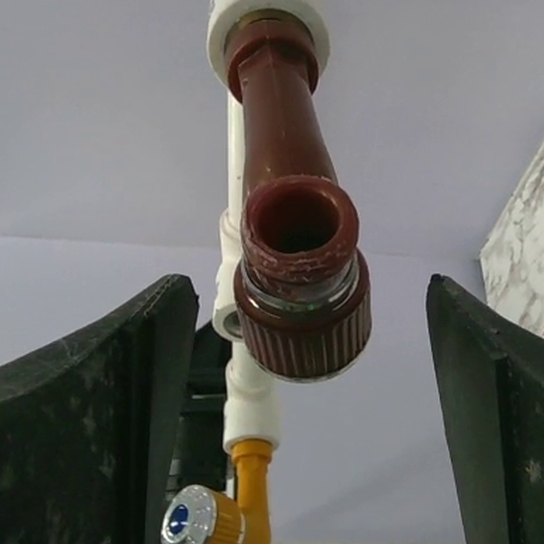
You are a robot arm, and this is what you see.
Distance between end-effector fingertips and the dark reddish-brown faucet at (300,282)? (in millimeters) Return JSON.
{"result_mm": 51}
